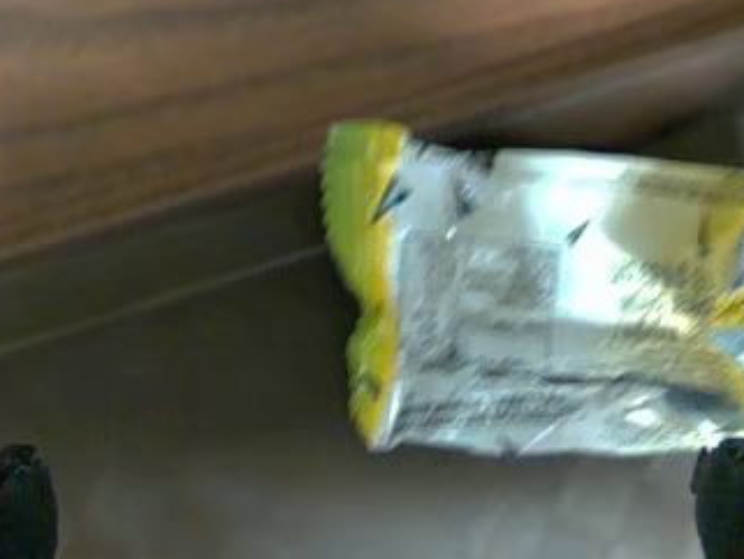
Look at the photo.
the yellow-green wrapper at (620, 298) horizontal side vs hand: right
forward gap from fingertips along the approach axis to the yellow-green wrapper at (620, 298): 1.6 in
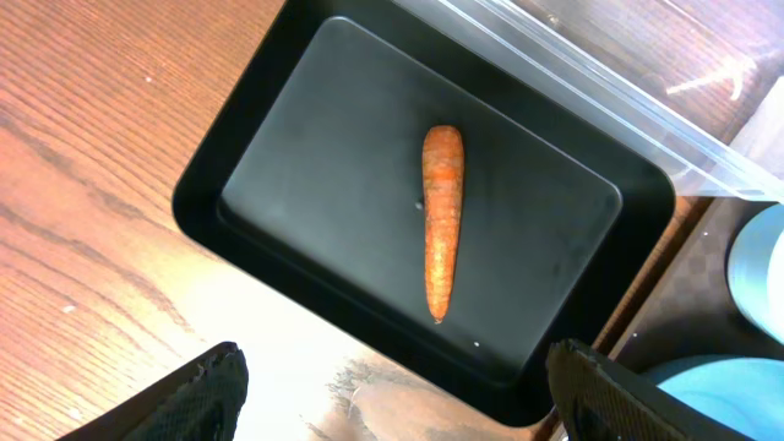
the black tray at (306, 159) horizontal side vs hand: left
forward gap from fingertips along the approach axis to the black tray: 7.7 in
